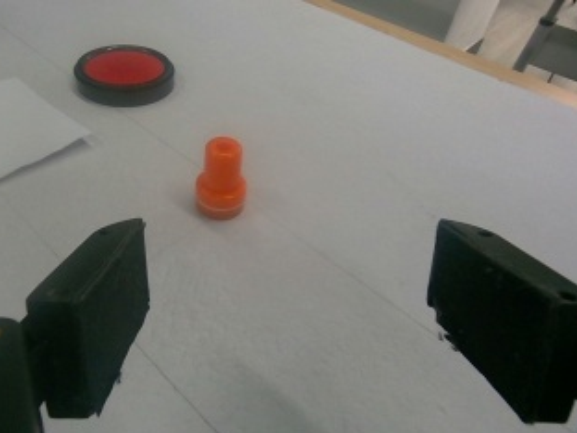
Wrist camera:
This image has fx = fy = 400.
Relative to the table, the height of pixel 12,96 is 0 centimetres.
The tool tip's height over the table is 7 centimetres.
